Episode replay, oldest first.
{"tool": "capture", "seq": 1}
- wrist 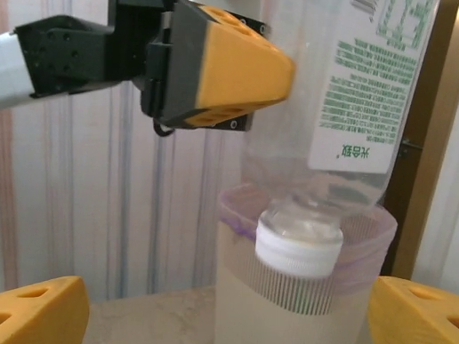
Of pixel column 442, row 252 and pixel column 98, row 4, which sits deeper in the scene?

Pixel column 442, row 252.

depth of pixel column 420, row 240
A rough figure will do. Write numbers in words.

Eighty-two centimetres.

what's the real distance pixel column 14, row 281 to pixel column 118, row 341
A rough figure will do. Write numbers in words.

Twenty-eight centimetres.

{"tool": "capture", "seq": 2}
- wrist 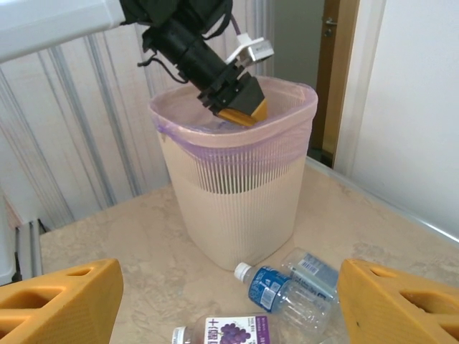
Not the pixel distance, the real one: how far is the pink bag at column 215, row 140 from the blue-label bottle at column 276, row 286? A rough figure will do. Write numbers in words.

Twenty-five centimetres.

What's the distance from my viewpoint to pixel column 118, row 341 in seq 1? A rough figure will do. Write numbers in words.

Sixty-five centimetres.

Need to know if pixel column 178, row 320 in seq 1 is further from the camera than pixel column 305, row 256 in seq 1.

Yes.

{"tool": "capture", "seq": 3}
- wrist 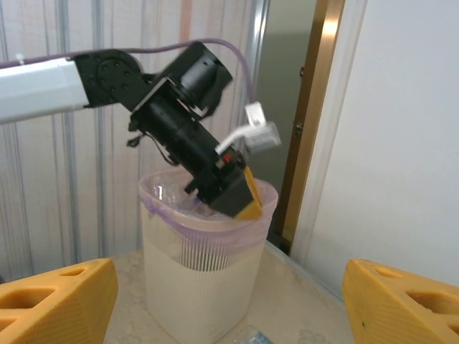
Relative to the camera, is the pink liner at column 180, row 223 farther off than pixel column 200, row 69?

Yes.

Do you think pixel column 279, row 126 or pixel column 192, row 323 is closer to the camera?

Pixel column 192, row 323.

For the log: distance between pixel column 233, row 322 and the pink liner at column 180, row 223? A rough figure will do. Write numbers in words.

Twenty-eight centimetres.

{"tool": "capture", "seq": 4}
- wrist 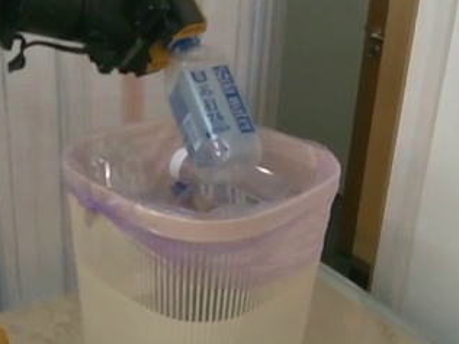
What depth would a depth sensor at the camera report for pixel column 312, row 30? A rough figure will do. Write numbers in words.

Two hundred seventy-five centimetres.

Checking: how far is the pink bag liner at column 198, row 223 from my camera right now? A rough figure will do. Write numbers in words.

Forty-six centimetres.

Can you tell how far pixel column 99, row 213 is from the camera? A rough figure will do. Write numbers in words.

Fifty-three centimetres.

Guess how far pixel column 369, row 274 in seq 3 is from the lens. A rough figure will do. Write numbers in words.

Eight centimetres.

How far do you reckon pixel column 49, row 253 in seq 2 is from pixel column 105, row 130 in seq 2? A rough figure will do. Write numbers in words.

Thirty-one centimetres.

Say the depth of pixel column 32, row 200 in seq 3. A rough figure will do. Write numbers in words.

Seventy-one centimetres.

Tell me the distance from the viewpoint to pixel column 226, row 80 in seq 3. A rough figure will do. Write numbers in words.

Thirty-five centimetres.

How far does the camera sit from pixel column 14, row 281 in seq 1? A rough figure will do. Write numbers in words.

Seventy-three centimetres.

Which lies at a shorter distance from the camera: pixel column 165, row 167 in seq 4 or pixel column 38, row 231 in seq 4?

Pixel column 165, row 167 in seq 4.

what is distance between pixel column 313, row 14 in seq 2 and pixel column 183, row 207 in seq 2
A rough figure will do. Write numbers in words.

Two hundred fourteen centimetres.

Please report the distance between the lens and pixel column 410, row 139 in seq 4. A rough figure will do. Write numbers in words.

Eighty-nine centimetres.

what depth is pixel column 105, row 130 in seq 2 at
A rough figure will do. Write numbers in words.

Seventy-two centimetres.

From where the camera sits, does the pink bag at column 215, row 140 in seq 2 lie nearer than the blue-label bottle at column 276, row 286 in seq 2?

Yes.

